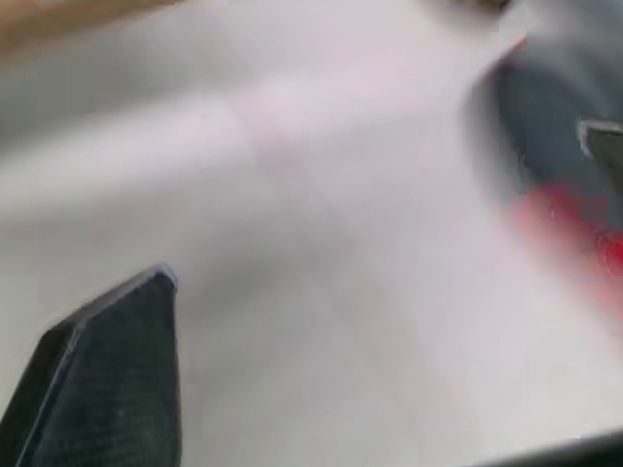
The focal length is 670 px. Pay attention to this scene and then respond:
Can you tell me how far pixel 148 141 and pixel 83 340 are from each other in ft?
0.716

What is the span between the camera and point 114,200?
0.270 metres

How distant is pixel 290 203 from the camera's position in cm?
32.7

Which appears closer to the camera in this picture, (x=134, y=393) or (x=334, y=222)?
(x=134, y=393)

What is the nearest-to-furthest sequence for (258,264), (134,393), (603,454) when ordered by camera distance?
(603,454)
(134,393)
(258,264)

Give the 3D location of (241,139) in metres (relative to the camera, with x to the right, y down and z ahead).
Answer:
(-0.034, -0.046, 0.324)

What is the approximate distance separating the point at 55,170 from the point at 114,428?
195mm

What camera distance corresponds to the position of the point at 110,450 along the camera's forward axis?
0.267 ft

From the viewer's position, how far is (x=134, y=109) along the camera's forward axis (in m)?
0.291

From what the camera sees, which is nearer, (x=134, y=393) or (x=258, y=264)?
(x=134, y=393)

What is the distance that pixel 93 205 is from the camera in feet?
0.860

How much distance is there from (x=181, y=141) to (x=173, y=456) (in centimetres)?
22.2

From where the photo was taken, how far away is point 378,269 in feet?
1.118

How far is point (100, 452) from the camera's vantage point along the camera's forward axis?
7.9 centimetres

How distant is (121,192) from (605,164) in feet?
0.689

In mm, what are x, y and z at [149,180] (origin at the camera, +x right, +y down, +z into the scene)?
(-69, -23, 284)

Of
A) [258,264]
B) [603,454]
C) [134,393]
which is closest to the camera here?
[603,454]

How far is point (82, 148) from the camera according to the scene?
0.267m

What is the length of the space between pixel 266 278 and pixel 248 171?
0.174 feet

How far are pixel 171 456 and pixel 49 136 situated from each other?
0.197m

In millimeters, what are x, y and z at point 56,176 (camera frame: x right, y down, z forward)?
(-99, -22, 256)

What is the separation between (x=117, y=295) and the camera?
0.317ft
